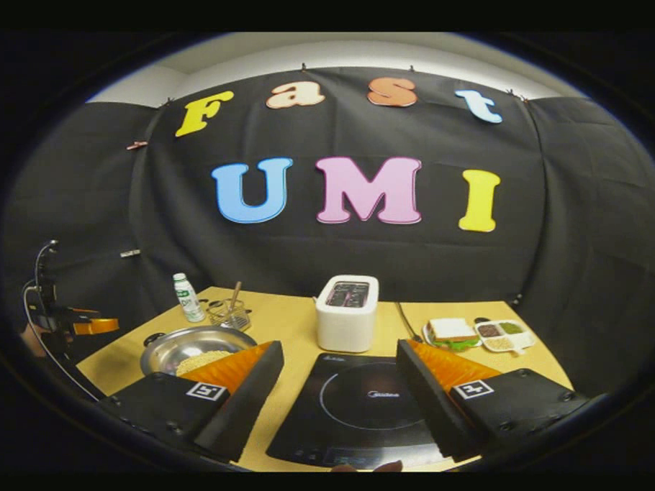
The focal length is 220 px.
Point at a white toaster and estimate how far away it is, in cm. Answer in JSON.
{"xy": [346, 301], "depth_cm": 47.2}
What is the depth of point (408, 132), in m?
0.589
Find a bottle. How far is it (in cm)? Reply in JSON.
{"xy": [186, 294], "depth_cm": 50.8}
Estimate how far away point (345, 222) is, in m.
0.754
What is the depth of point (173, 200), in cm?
67.5
